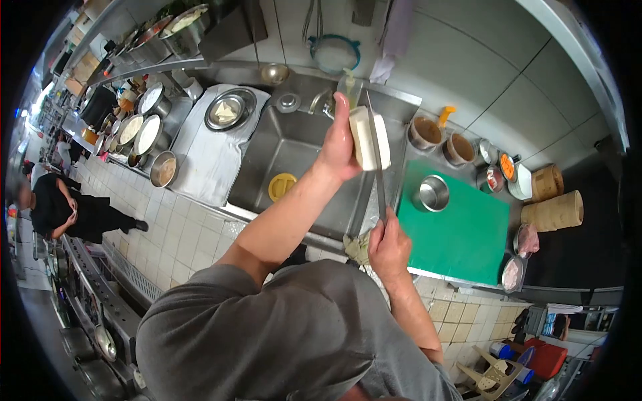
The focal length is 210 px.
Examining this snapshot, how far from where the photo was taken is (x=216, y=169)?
2.520ft

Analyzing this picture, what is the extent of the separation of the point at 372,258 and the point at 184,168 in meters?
0.879

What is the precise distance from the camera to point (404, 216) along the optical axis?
676mm

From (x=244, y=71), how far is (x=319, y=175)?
0.936m

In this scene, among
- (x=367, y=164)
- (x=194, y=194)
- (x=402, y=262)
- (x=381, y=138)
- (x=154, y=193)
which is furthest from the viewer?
(x=154, y=193)

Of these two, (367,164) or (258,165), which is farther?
(258,165)

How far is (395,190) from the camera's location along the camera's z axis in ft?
2.416

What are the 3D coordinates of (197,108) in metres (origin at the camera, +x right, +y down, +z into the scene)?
(-0.647, -0.472, 0.840)

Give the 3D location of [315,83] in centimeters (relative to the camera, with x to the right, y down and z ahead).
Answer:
(-3.4, -52.2, 82.0)

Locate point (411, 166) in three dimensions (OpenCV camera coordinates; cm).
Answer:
(34.7, -12.9, 74.7)

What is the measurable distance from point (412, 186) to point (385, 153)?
0.513 m

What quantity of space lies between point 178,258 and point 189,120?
1.535m

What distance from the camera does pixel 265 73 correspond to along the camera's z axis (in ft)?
2.202

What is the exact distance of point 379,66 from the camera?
53.6cm

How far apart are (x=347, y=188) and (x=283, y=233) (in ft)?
2.452

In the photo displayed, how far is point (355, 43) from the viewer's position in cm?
52.9

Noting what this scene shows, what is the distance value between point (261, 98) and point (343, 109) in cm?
70.0

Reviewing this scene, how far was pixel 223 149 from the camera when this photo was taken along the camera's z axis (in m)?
0.786

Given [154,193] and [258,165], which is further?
[154,193]

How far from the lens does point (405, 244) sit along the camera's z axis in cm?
35.3

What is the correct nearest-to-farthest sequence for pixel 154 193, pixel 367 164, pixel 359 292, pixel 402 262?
pixel 367 164 → pixel 359 292 → pixel 402 262 → pixel 154 193

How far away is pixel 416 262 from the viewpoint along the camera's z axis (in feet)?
2.133

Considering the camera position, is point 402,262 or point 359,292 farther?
point 402,262
